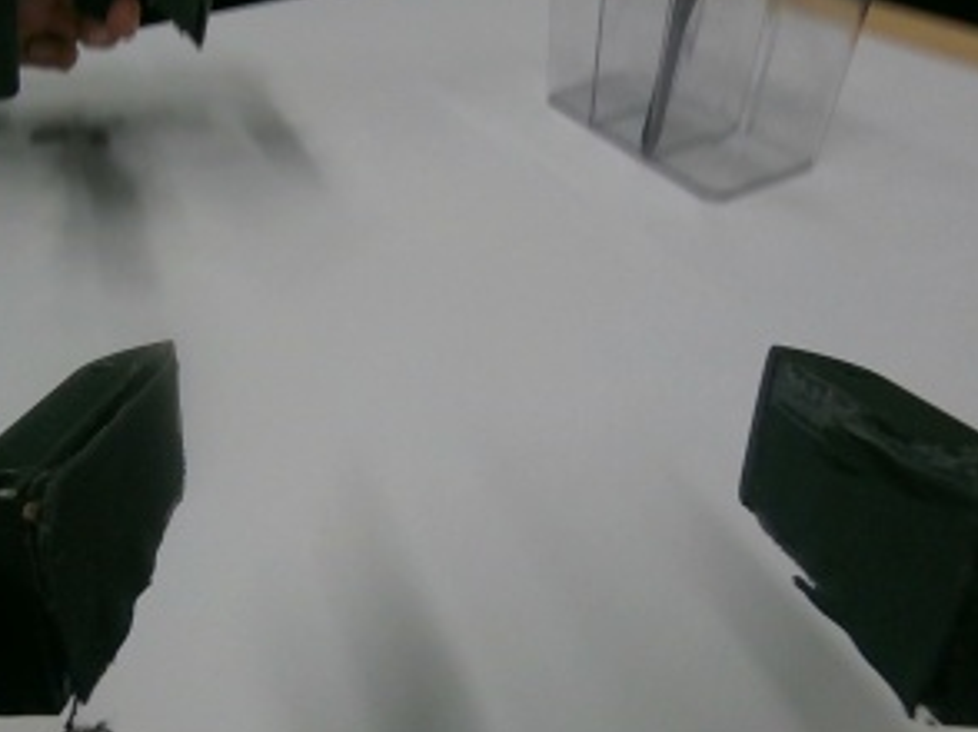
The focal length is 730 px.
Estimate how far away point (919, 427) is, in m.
0.07
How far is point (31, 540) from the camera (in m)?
0.06
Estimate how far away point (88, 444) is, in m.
0.07
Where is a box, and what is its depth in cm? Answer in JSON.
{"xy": [710, 54], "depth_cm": 27.1}
